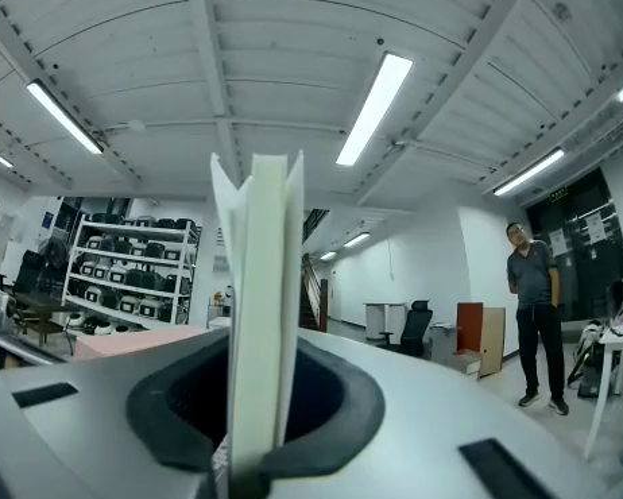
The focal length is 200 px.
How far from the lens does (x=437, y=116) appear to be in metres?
1.625

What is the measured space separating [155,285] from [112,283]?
2.499 feet

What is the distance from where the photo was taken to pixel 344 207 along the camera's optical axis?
11.239ft

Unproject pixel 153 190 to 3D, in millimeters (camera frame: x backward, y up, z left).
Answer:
(-2747, 988, 2715)

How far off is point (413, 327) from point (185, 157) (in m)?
4.026

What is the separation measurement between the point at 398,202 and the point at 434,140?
1.595 meters

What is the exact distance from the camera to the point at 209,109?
161.0cm

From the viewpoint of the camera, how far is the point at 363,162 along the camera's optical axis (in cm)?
266.6

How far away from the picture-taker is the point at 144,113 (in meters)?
1.449

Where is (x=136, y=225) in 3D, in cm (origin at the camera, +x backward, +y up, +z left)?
(-235.8, 30.3, 261.5)

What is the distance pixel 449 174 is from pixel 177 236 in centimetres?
419.9

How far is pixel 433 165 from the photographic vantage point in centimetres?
267.8

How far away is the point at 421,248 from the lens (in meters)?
3.545

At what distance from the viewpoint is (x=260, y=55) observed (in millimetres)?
1163

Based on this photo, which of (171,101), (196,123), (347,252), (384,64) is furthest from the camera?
(347,252)

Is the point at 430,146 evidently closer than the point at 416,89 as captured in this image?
No

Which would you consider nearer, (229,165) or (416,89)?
(416,89)

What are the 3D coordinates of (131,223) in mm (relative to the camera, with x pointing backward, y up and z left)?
(-2368, 350, 2762)

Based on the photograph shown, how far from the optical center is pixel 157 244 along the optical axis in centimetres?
241.0

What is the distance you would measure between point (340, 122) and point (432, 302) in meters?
3.011

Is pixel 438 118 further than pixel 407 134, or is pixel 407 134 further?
pixel 407 134

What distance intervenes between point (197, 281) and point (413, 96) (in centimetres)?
344.0

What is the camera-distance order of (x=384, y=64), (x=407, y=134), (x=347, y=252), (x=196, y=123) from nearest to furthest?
(x=384, y=64)
(x=196, y=123)
(x=407, y=134)
(x=347, y=252)
